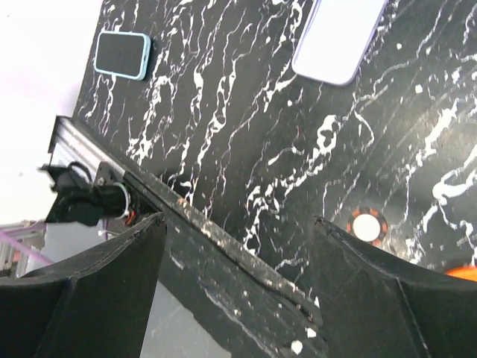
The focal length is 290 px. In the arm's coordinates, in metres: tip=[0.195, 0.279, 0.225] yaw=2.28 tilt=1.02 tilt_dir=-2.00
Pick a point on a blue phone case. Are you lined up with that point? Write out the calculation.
Blue phone case: pixel (146, 48)
Going straight down, the gripper lands at: (344, 203)
Gap right in the picture ≈ -0.316 m
Gap up in the picture ≈ 0.254 m
Picture right, in the arm's axes = (cos(yaw), sin(yaw)) = (cos(2.28), sin(2.28)) = (-0.651, 0.759)
Picture up, in the arm's axes = (-sin(yaw), cos(yaw)) = (-0.759, -0.651)
Move = gap right × picture right + gap up × picture up = -0.316 × (-0.651, 0.759) + 0.254 × (-0.759, -0.651) = (0.013, -0.405) m
Goal = tip + move = (0.195, 0.279) + (0.013, -0.405) = (0.208, -0.126) m
Distance to move = √(0.013² + (-0.405)²) = 0.405 m
Lined up (within 0.02 m)? 0.405 ≥ 0.02, so no
